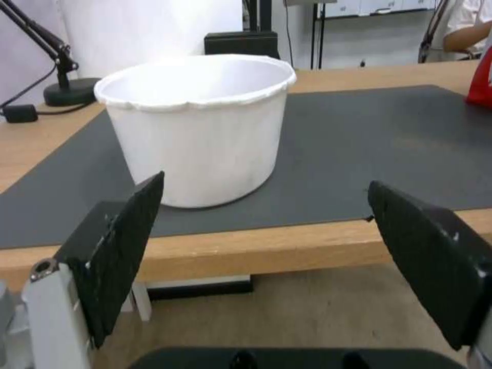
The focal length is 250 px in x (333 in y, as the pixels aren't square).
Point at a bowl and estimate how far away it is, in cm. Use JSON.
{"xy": [200, 128], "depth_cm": 22.0}
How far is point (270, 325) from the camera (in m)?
1.046
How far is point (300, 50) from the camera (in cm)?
285.8
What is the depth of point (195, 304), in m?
1.148
